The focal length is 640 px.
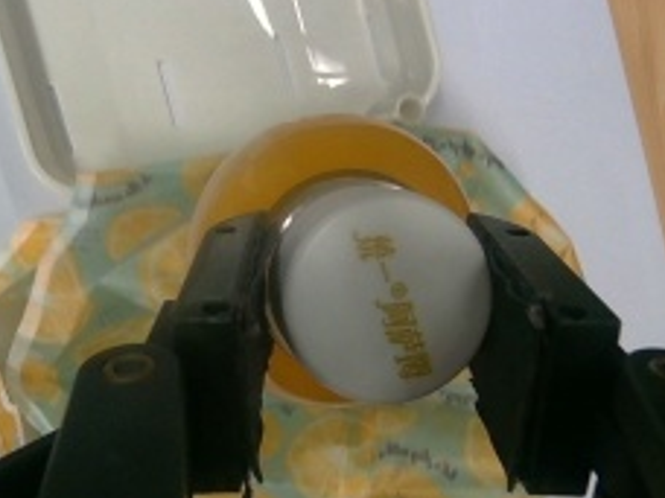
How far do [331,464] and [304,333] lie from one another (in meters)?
0.211

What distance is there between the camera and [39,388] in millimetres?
285

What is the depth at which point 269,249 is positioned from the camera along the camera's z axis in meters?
0.097

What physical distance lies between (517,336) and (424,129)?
0.762 ft

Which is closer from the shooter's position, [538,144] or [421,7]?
[421,7]

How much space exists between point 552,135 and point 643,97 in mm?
91

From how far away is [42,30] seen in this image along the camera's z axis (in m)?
0.298

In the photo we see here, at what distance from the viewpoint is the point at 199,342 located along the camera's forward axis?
74 millimetres

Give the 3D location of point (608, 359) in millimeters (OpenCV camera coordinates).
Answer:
(33, 13, 78)

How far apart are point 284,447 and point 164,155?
15.5cm

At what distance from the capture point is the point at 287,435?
0.282 m

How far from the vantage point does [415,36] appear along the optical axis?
0.334m

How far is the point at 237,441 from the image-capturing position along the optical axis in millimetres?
78

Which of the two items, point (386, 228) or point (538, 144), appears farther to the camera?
point (538, 144)

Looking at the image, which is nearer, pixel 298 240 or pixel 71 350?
pixel 298 240

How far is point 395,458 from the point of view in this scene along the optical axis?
0.292 meters

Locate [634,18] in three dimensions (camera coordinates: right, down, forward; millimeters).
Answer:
(202, -155, 430)

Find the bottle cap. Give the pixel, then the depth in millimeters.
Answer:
[383, 310], 90 millimeters
